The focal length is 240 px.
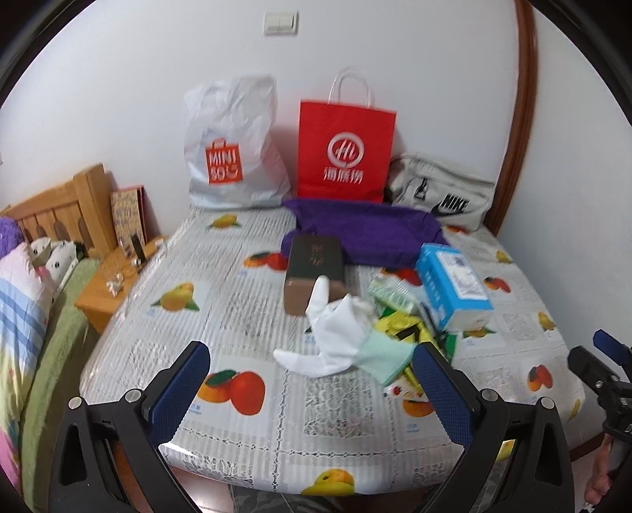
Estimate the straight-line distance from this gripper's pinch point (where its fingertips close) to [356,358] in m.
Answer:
0.141

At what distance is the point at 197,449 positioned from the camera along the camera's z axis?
0.186 meters

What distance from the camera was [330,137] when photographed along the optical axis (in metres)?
0.509

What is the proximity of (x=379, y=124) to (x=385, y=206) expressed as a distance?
212 millimetres

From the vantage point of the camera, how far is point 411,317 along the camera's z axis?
298 mm

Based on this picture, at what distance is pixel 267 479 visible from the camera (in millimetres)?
174

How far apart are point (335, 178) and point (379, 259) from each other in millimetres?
266

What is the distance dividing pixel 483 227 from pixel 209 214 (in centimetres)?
85.4

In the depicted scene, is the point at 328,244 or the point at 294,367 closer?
the point at 294,367

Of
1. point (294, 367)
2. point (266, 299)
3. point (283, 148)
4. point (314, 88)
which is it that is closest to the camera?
point (294, 367)

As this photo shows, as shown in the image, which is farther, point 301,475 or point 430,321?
point 430,321

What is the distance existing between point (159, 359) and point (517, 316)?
63.3 centimetres

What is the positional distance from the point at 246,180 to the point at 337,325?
15.93 inches

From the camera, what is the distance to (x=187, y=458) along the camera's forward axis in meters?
0.175

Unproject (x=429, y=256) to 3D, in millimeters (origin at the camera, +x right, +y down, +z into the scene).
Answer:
(204, -31, 387)

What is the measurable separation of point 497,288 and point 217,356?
1.822 ft

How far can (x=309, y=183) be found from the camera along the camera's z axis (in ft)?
1.940

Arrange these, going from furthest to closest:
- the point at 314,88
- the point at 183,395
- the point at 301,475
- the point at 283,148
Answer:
the point at 283,148, the point at 314,88, the point at 301,475, the point at 183,395

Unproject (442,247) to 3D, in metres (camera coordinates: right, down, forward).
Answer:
(0.244, -0.050, 0.406)

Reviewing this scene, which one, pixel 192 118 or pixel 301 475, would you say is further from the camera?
pixel 192 118

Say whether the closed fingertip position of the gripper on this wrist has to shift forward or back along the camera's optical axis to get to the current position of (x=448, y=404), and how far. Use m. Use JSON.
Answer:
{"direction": "back", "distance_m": 0.059}

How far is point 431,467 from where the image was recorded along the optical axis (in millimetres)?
182

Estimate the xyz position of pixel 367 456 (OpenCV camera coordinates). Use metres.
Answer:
(0.059, 0.192, 0.197)

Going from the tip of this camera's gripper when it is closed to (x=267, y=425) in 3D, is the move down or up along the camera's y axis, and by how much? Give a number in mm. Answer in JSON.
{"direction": "down", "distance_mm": 127}

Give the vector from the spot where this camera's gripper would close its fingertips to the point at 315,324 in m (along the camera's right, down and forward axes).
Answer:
(0.004, 0.022, 0.141)

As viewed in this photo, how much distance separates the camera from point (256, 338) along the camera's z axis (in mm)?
306

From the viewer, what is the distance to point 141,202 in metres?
0.681
